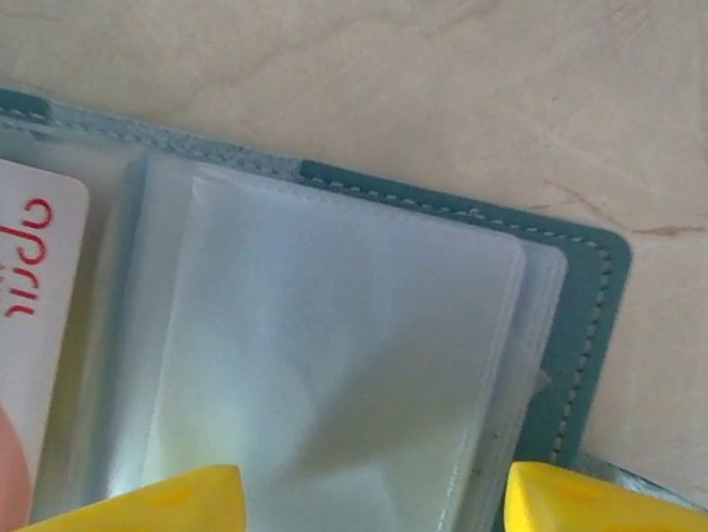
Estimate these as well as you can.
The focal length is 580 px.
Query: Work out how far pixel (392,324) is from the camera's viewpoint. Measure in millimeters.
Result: 101mm
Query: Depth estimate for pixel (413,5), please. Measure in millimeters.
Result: 95mm
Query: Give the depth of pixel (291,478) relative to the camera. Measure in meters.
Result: 0.104m
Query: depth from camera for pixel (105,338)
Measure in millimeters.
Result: 103mm
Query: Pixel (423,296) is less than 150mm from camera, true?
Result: Yes
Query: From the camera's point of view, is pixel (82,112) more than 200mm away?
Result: No
